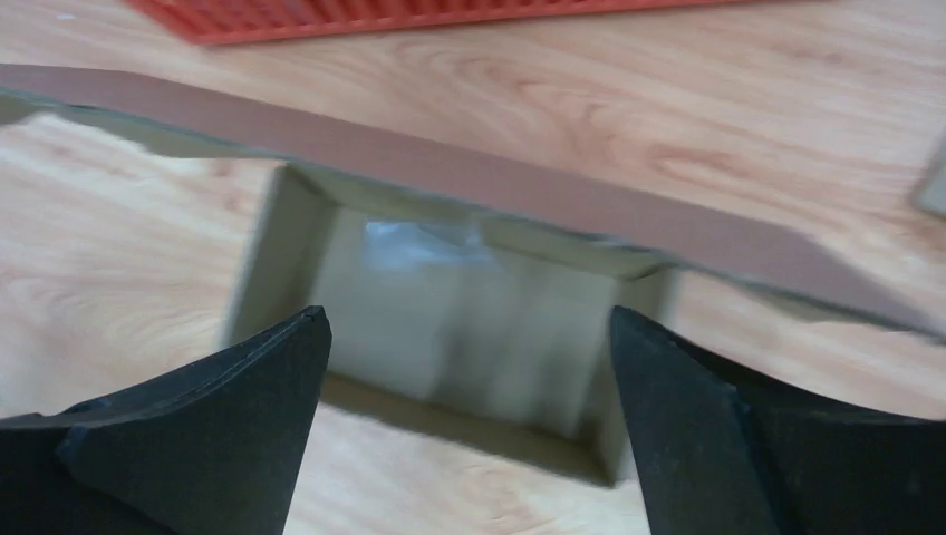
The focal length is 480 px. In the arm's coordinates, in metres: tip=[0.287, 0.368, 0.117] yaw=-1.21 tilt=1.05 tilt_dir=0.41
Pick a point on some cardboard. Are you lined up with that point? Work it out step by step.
Cardboard: at (471, 348)
Going straight down, the gripper lands at: (476, 331)
Offset right in the picture ≈ -0.002 m
Offset up in the picture ≈ -0.009 m
Picture right, in the arm's axes = (cos(yaw), sin(yaw)) = (cos(-1.21), sin(-1.21)) = (0.353, -0.936)
Picture up, in the arm's axes = (-sin(yaw), cos(yaw)) = (0.936, 0.353)
Move = offset right · picture right + offset up · picture up = -0.002 · (0.353, -0.936) + (-0.009) · (0.936, 0.353) = (-0.009, -0.001) m
Goal = tip + move = (0.287, 0.368) + (-0.009, -0.001) = (0.278, 0.367) m
Length of the move = √((-0.009)² + (-0.001)²) = 0.009 m
Lined up (within 0.02 m)? 0.009 < 0.02, so yes
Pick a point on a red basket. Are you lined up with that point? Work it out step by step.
Red basket: at (208, 21)
Going straight down, the gripper lands at: (476, 331)
Offset right in the picture ≈ -0.135 m
Offset up in the picture ≈ 0.160 m
Picture right, in the arm's axes = (cos(yaw), sin(yaw)) = (cos(-1.21), sin(-1.21)) = (0.353, -0.936)
Picture up, in the arm's axes = (-sin(yaw), cos(yaw)) = (0.936, 0.353)
Move = offset right · picture right + offset up · picture up = -0.135 · (0.353, -0.936) + 0.160 · (0.936, 0.353) = (0.102, 0.183) m
Goal = tip + move = (0.287, 0.368) + (0.102, 0.183) = (0.389, 0.551) m
Length of the move = √(0.102² + 0.183²) = 0.210 m
Lined up (within 0.02 m)? 0.210 ≥ 0.02, so no
